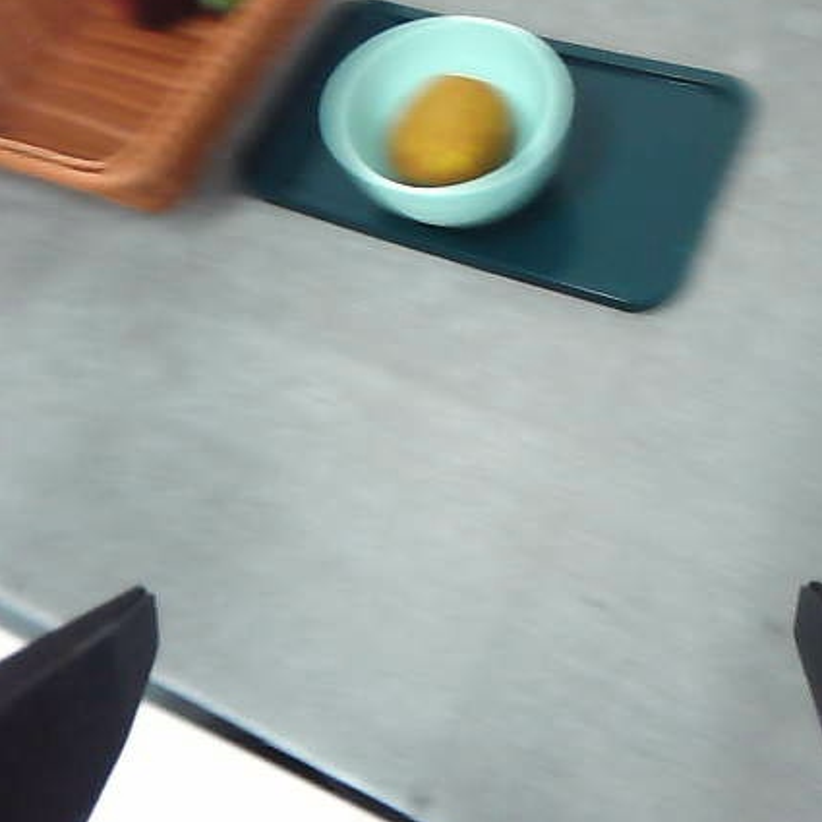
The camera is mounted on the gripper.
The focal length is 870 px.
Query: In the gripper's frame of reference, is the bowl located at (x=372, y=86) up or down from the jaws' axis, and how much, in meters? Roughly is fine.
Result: You'd move 0.06 m up.
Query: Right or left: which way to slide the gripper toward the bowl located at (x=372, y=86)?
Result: Easy: left.
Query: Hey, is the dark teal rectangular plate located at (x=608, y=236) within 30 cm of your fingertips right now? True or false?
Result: False
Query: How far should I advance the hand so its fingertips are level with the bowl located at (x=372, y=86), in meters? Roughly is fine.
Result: 0.39 m more.
